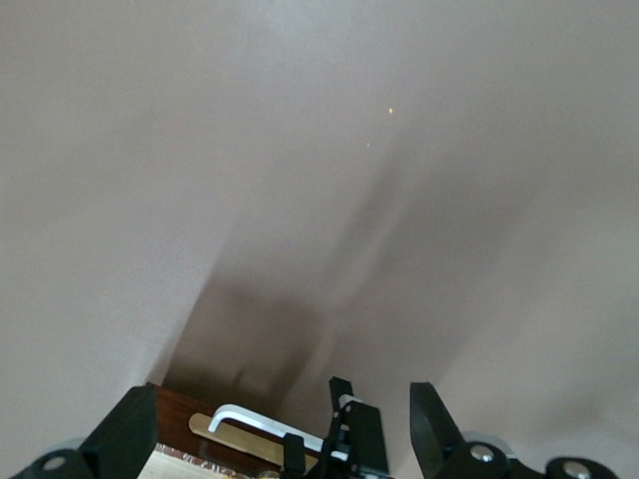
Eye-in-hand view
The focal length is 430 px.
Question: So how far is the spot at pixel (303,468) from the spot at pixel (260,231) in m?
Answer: 0.267

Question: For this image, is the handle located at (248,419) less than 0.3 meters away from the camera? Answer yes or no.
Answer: no

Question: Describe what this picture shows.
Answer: A plain, pale grey surface with soft shadows fills most of the view, while black gripper parts and a dark brown wooden-looking object with a curved silvery handle and a tan strip show along the bottom edge.

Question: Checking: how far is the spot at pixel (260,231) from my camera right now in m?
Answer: 0.539

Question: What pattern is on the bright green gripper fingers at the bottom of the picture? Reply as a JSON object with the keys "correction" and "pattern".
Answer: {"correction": "The gripper fingers are black, not bright green.", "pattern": "none visible"}

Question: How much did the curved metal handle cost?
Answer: Can't tell from the photo.

